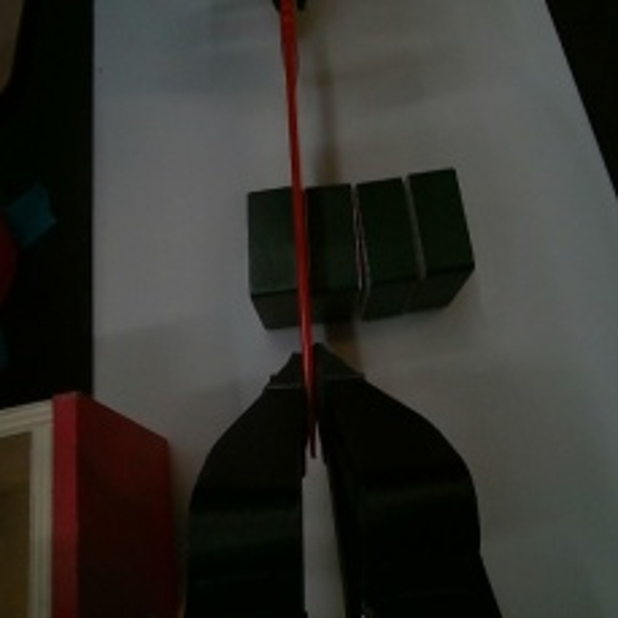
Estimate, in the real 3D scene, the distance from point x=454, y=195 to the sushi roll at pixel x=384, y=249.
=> 34 mm
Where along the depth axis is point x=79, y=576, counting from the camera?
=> 95 mm
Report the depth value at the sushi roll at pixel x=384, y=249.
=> 168 mm
